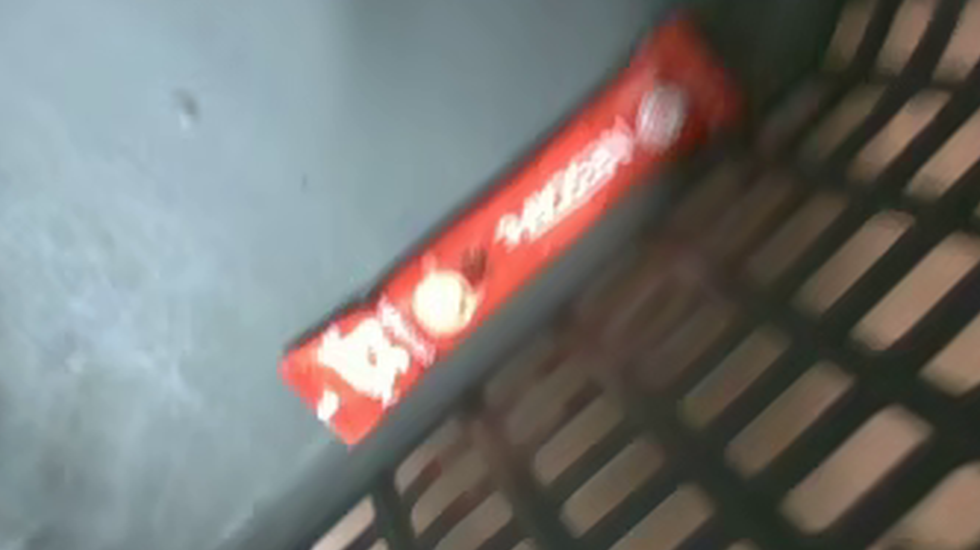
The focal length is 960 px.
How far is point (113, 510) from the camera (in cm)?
29.4
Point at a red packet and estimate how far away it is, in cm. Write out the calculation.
Location: (354, 369)
Opposite edges: (310, 404), (712, 59)
Size in pixels = √((712 − 310)² + (404 − 59)²) = 530 px
Actual size ≈ 15.7 cm
Depth = focal length × actual size / size in pixels = 960 × 15.7 / 530 = 28.4 cm
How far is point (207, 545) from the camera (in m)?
0.30
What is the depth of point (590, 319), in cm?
27.2
